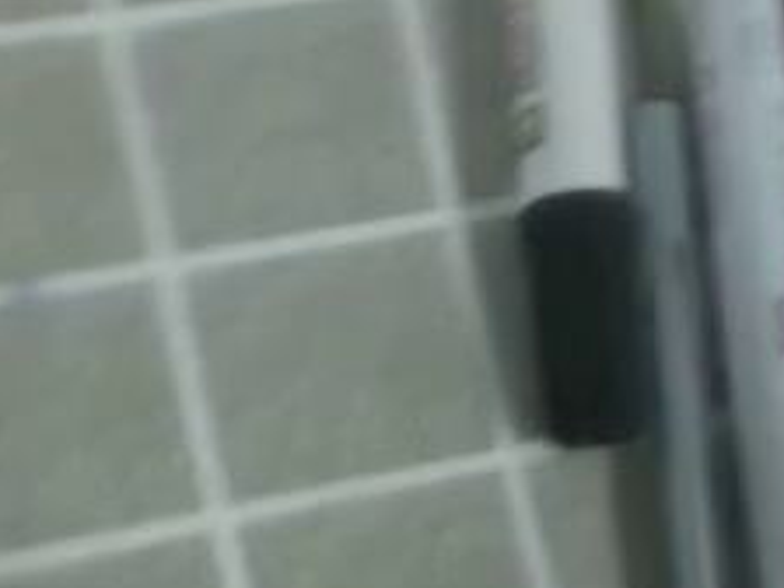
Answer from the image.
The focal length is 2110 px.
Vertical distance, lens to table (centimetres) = 30.2
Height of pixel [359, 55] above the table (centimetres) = 0.0
